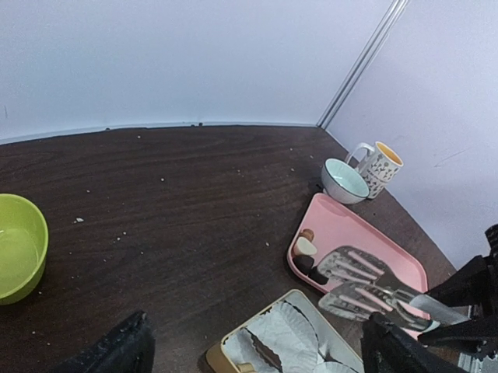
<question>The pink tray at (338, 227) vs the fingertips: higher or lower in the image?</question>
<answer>higher</answer>
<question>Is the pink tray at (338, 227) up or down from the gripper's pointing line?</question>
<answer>down</answer>
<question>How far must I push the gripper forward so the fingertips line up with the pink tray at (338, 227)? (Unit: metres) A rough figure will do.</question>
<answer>0.34 metres</answer>
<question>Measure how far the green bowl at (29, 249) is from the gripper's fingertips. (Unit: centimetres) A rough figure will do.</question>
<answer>25 centimetres</answer>
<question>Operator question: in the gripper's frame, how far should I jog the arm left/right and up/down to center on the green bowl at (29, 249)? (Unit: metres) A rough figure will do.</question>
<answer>left: 0.23 metres, down: 0.04 metres</answer>
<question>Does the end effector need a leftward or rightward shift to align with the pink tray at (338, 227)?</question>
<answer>right</answer>
